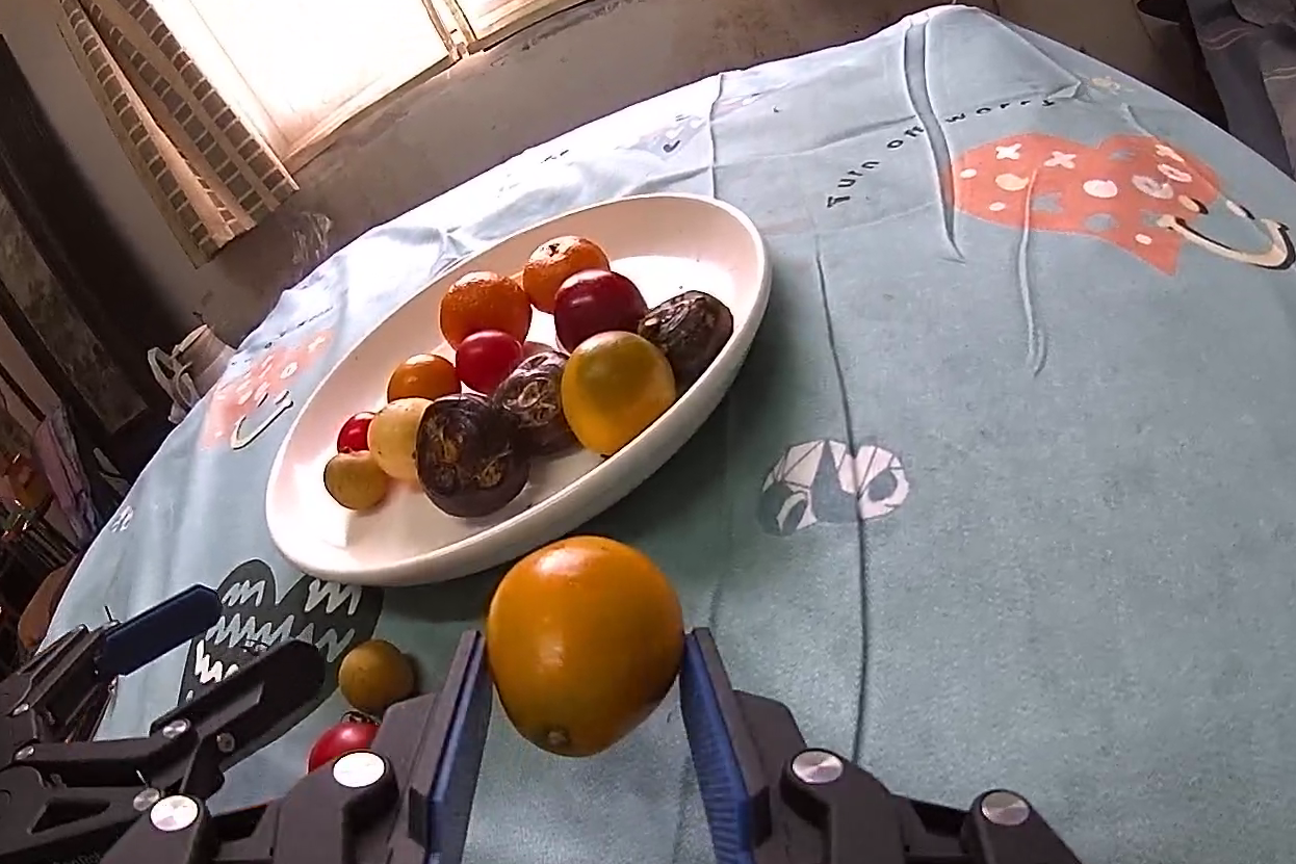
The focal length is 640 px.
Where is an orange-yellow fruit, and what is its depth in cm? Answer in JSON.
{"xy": [619, 382], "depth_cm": 20.4}
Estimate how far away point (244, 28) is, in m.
0.989
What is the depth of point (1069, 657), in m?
0.106
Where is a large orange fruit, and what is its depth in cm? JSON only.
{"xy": [585, 635], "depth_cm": 10.4}
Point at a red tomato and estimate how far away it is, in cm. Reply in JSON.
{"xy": [486, 354], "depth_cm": 28.3}
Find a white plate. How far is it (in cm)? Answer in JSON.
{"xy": [671, 241], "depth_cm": 30.8}
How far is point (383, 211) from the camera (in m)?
1.222
